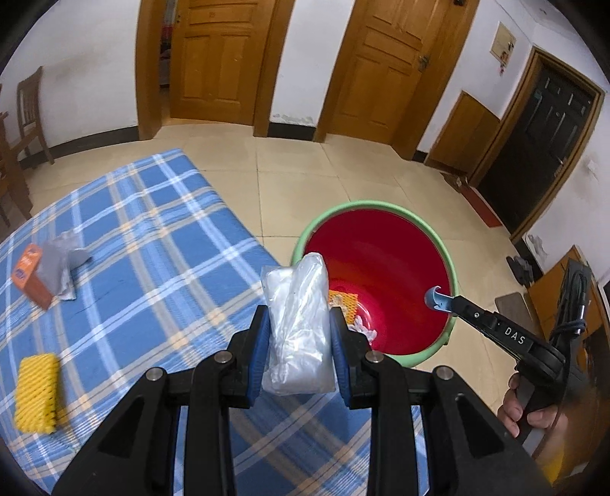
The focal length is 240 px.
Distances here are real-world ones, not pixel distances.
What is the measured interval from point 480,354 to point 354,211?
1.050 metres

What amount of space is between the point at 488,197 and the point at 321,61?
7.241ft

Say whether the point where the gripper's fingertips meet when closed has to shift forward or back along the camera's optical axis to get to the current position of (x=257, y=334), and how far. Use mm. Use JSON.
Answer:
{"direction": "back", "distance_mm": 40}

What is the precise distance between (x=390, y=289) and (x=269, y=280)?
384 millimetres

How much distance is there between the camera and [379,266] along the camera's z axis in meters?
0.446

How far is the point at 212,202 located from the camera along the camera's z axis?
10.20 inches

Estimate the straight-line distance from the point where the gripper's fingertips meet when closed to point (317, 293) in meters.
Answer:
0.024

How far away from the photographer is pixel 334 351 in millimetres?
94

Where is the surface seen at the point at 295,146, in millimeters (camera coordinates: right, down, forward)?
(-47, -749, 1547)

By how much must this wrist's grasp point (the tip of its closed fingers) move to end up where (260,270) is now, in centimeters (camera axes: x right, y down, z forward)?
(-3.9, -1.8, 8.6)

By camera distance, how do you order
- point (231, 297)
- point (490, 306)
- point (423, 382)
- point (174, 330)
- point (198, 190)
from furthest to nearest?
point (490, 306)
point (198, 190)
point (231, 297)
point (174, 330)
point (423, 382)

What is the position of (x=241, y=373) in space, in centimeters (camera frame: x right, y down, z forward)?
(-2.0, 4.1, 6.9)

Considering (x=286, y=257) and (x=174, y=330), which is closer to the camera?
(x=174, y=330)

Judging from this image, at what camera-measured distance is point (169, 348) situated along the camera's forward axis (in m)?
0.152

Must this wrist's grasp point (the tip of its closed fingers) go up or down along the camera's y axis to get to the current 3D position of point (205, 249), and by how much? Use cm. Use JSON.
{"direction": "up", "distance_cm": 3.8}

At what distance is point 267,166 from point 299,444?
4.483ft

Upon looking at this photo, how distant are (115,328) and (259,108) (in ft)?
5.384

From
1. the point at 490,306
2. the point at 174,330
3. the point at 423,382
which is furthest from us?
the point at 490,306

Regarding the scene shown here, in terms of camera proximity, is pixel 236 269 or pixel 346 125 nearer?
pixel 236 269

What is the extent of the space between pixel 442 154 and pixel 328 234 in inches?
88.77

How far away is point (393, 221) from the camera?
0.361 metres

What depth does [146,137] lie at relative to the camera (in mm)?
1301

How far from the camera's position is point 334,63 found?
1176 mm

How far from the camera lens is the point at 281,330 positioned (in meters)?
0.104

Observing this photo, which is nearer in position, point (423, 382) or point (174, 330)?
point (423, 382)

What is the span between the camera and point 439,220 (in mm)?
1398

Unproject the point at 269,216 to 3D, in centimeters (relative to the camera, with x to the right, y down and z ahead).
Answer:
(-14.9, -16.7, 106.0)
